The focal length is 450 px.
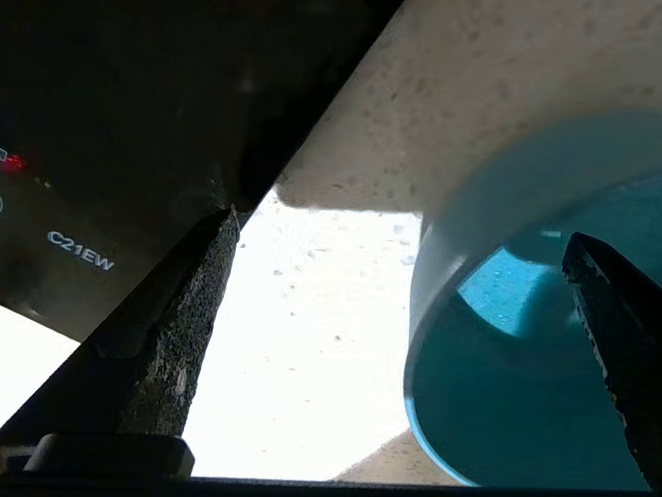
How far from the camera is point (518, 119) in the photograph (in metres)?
0.13

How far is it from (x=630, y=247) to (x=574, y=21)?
78 mm

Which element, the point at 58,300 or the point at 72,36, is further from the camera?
the point at 58,300

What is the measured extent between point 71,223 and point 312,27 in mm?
103

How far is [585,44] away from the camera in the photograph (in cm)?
12.3

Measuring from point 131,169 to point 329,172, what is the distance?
63 mm

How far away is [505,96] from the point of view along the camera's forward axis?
130 millimetres

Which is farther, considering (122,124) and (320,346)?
(320,346)

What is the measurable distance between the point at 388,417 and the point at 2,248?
6.81 inches

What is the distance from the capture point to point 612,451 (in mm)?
144

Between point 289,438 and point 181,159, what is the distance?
0.15 m

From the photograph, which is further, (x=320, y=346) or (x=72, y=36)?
(x=320, y=346)

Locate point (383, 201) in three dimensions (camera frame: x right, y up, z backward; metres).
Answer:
(0.018, 0.016, -0.152)

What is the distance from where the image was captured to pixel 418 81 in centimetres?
13.1

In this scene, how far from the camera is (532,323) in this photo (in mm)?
166

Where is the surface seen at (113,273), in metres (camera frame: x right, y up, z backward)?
(-0.079, -0.009, -0.168)

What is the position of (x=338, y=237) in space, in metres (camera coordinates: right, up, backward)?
(0.003, 0.004, -0.160)

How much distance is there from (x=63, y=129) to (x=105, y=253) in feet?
0.14

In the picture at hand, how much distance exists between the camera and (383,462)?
236 millimetres

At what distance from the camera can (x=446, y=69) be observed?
0.13 m

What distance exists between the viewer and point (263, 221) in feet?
0.52
